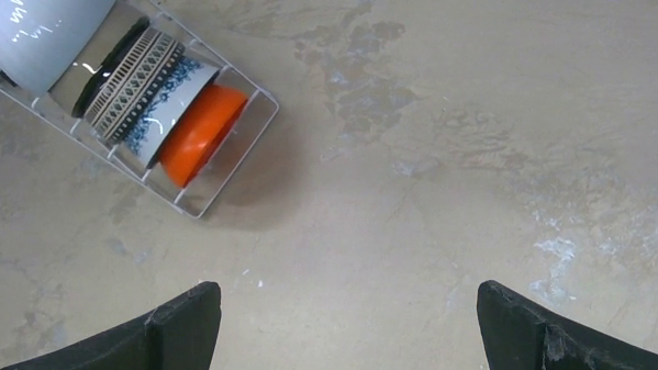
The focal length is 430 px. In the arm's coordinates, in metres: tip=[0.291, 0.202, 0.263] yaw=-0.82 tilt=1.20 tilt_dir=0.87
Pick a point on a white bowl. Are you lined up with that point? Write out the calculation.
White bowl: pixel (191, 75)
Where the gripper would land if it went straight down: (431, 340)
Offset right in the picture ≈ -0.177 m
Offset up in the picture ≈ 0.217 m
Picture right, in the arm's axes = (cos(yaw), sin(yaw)) = (cos(-0.82), sin(-0.82)) = (0.682, -0.731)
Picture up, in the arm's axes = (-sin(yaw), cos(yaw)) = (0.731, 0.682)
Move = offset right × picture right + offset up × picture up = -0.177 × (0.682, -0.731) + 0.217 × (0.731, 0.682) = (0.038, 0.277) m
New position = tip + move = (0.291, 0.202) + (0.038, 0.277) = (0.329, 0.479) m
Distance to move = √(0.038² + 0.277²) = 0.280 m
Lined up (within 0.02 m)? 0.280 ≥ 0.02, so no
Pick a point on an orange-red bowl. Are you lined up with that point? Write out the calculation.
Orange-red bowl: pixel (188, 146)
Where the gripper would land if it went straight down: (431, 340)
Offset right in the picture ≈ -0.187 m
Offset up in the picture ≈ 0.161 m
Picture right, in the arm's axes = (cos(yaw), sin(yaw)) = (cos(-0.82), sin(-0.82)) = (0.682, -0.731)
Picture up, in the arm's axes = (-sin(yaw), cos(yaw)) = (0.731, 0.682)
Move = offset right × picture right + offset up × picture up = -0.187 × (0.682, -0.731) + 0.161 × (0.731, 0.682) = (-0.010, 0.246) m
New position = tip + move = (0.291, 0.202) + (-0.010, 0.246) = (0.281, 0.448) m
Distance to move = √((-0.010)² + 0.246²) = 0.246 m
Lined up (within 0.02 m)? 0.246 ≥ 0.02, so no
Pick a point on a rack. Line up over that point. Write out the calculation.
Rack: pixel (225, 167)
Where the gripper would land if it went straight down: (431, 340)
Offset right in the picture ≈ -0.215 m
Offset up in the picture ≈ 0.193 m
Picture right, in the arm's axes = (cos(yaw), sin(yaw)) = (cos(-0.82), sin(-0.82)) = (0.682, -0.731)
Picture up, in the arm's axes = (-sin(yaw), cos(yaw)) = (0.731, 0.682)
Move = offset right × picture right + offset up × picture up = -0.215 × (0.682, -0.731) + 0.193 × (0.731, 0.682) = (-0.006, 0.289) m
New position = tip + move = (0.291, 0.202) + (-0.006, 0.289) = (0.285, 0.491) m
Distance to move = √((-0.006)² + 0.289²) = 0.289 m
Lined up before moving (within 0.02 m)? 0.289 ≥ 0.02, so no
